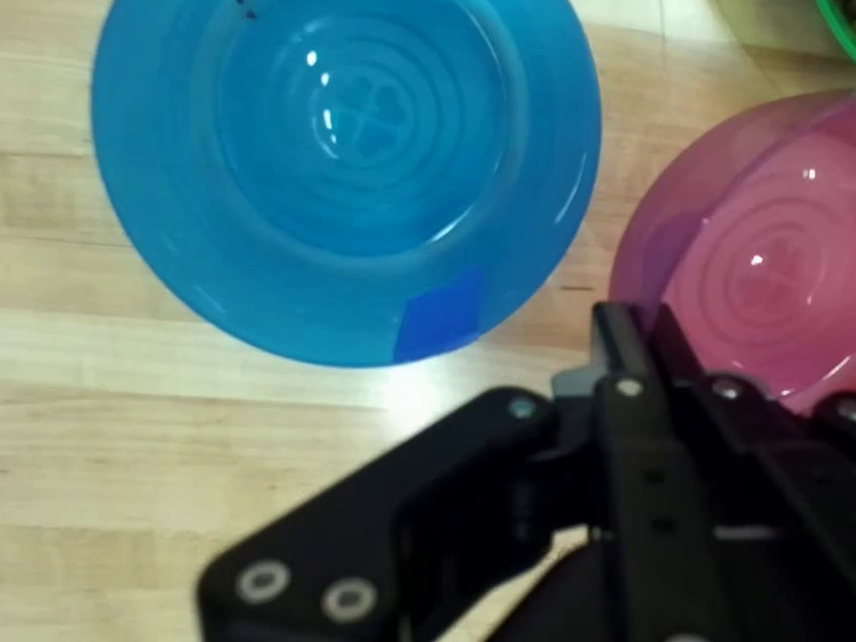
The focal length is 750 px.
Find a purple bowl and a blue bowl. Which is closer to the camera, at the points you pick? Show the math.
Purple bowl: pixel (776, 264), depth ≈ 19.9 cm
Blue bowl: pixel (357, 121), depth ≈ 22.1 cm
Depths: 19.9 < 22.1
Closer: purple bowl
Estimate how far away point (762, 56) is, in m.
0.229
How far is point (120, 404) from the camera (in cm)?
24.3
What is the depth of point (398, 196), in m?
0.230
